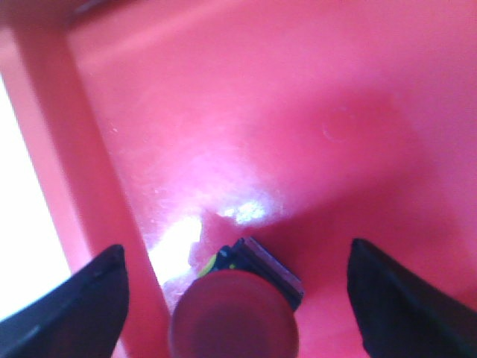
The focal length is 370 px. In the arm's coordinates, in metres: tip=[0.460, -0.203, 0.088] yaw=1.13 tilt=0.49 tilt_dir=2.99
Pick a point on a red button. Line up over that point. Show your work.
Red button: at (235, 314)
Spot straight below the gripper: (245, 271)
Gap right in the image ≈ -0.001 m
Gap up in the image ≈ -0.008 m
Image right, in the arm's axes = (cos(yaw), sin(yaw)) = (cos(1.13), sin(1.13)) = (0.427, 0.904)
Image up, in the arm's axes = (-sin(yaw), cos(yaw)) = (-0.904, 0.427)
Move = gap right × image right + gap up × image up = -0.001 × (0.427, 0.904) + (-0.008) × (-0.904, 0.427) = (0.007, -0.004) m
New position = tip + move = (0.460, -0.203) + (0.007, -0.004) = (0.467, -0.207) m
Distance to move = √(0.007² + (-0.004)²) = 0.008 m
Lined up to begin with (within 0.02 m)? 0.008 < 0.02, so yes
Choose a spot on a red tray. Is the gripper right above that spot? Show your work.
Red tray: at (313, 120)
Spot straight below the gripper: (245, 271)
Gap right in the image ≈ 0.026 m
Gap up in the image ≈ 0.062 m
Image right, in the arm's axes = (cos(yaw), sin(yaw)) = (cos(1.13), sin(1.13)) = (0.427, 0.904)
Image up, in the arm's axes = (-sin(yaw), cos(yaw)) = (-0.904, 0.427)
Move = gap right × image right + gap up × image up = 0.026 × (0.427, 0.904) + 0.062 × (-0.904, 0.427) = (-0.045, 0.050) m
New position = tip + move = (0.460, -0.203) + (-0.045, 0.050) = (0.415, -0.153) m
Distance to move = √((-0.045)² + 0.050²) = 0.067 m
Lined up (within 0.02 m)? 0.067 ≥ 0.02, so no
